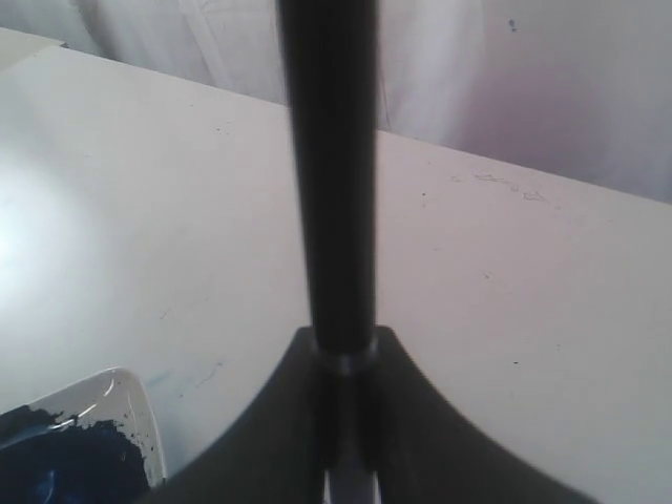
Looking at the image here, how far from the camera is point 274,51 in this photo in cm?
80.8

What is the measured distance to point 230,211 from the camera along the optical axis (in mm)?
539

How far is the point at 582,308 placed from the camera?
363mm

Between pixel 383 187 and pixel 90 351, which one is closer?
pixel 90 351

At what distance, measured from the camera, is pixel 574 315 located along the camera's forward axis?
0.36 m

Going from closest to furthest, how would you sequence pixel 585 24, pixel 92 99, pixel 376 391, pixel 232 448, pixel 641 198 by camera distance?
1. pixel 232 448
2. pixel 376 391
3. pixel 641 198
4. pixel 585 24
5. pixel 92 99

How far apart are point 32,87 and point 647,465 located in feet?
3.45

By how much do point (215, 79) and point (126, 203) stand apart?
47.1 cm

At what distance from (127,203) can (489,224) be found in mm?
401

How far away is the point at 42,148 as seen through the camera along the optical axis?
751mm

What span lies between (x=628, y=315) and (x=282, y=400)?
0.34 meters

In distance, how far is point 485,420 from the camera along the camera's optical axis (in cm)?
32.3

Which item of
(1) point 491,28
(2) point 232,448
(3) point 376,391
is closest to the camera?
(2) point 232,448

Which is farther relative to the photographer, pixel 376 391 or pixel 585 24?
pixel 585 24

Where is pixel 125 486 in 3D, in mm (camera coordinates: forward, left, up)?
(338, 135, -166)

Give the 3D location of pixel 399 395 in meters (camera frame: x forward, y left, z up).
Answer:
(0.086, -0.011, -0.027)

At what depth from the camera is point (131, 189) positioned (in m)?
0.61

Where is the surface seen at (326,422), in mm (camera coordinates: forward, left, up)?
(99, 2, -37)

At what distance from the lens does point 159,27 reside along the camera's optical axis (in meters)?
1.02

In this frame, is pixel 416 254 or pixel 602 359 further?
pixel 416 254

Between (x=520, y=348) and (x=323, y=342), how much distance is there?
0.30 metres

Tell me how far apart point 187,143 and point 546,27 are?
0.43 metres

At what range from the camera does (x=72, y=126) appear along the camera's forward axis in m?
0.78
